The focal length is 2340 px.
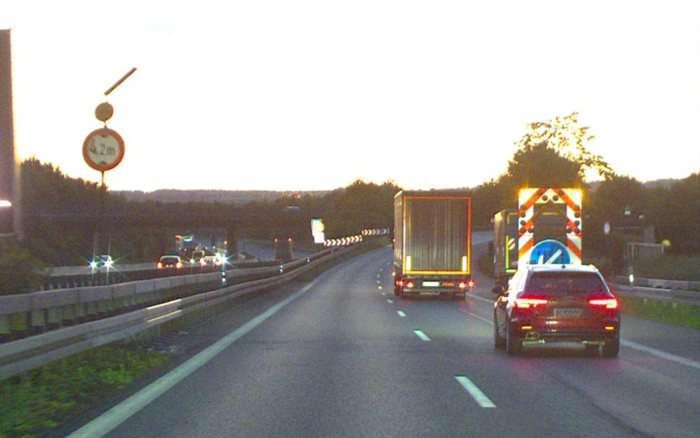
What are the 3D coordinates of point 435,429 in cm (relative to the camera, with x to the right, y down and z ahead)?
(78, 190, 2119)

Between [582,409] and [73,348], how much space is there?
546 cm

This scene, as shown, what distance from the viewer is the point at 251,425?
2161 cm

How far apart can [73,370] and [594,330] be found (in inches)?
445

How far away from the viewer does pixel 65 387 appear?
25614 millimetres

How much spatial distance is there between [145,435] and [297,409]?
3752mm

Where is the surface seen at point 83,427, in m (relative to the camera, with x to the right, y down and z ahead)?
(-2.43, 1.88, 21.31)

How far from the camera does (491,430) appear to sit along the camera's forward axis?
68.1 ft

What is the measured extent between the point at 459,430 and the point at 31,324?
5.97m

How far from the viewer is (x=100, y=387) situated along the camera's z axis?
2695cm

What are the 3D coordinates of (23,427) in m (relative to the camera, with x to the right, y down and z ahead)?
(-2.83, 1.79, 20.32)

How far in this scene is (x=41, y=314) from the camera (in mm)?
25165

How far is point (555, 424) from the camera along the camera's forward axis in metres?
21.6

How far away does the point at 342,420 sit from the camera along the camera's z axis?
22.3m

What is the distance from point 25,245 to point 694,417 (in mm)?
8792

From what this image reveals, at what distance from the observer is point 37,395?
2210cm

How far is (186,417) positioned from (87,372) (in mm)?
5602

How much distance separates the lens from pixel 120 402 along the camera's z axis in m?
24.9
